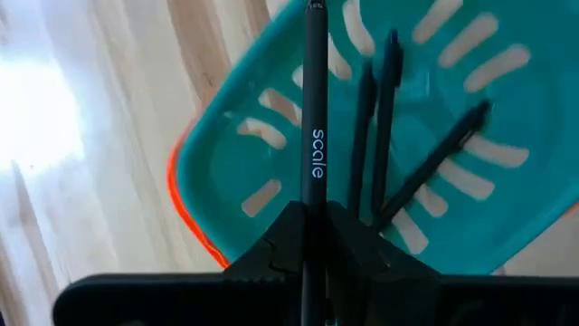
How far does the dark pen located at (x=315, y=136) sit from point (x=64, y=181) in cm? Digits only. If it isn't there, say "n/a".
32.3

